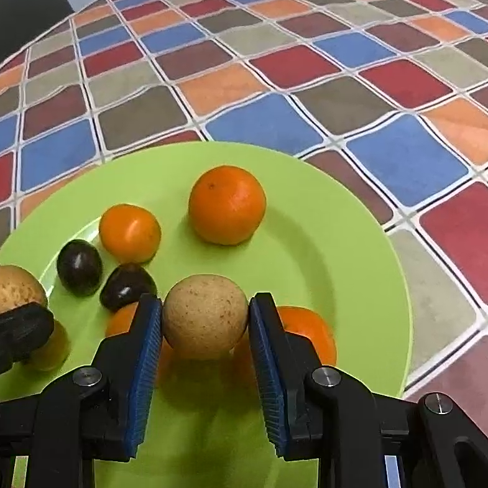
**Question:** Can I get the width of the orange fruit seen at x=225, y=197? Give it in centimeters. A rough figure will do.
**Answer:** 4 cm

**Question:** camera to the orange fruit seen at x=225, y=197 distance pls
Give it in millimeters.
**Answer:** 185 mm

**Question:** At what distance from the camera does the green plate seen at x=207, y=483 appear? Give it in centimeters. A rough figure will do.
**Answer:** 12 cm

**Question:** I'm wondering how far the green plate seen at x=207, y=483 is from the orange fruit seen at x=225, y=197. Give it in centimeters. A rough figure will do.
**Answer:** 13 cm

